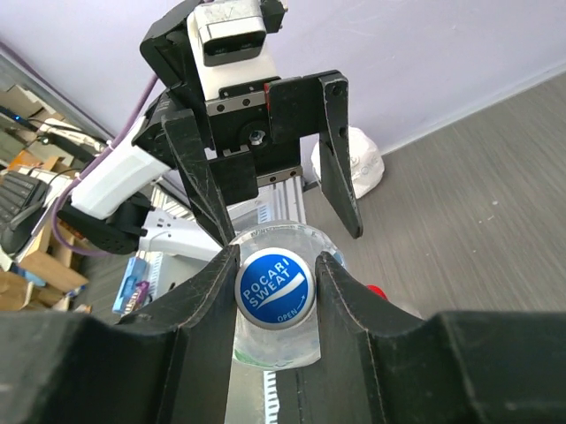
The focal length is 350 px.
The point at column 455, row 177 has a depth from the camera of 65.3 centimetres.
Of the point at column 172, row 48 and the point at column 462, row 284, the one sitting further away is the point at column 462, row 284.
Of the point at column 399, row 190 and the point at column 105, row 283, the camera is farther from the point at column 105, row 283.
